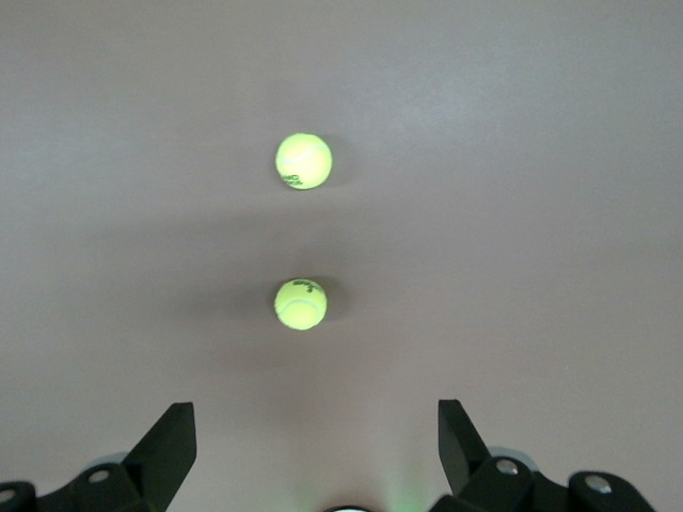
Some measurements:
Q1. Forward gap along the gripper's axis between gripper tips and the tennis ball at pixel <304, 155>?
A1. 33.7 cm

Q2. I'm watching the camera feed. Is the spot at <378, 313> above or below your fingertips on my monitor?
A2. Above

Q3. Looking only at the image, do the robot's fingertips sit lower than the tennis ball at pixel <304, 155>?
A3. Yes

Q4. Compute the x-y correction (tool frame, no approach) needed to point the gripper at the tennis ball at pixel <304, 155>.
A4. Left by 3.2 cm and up by 14.1 cm

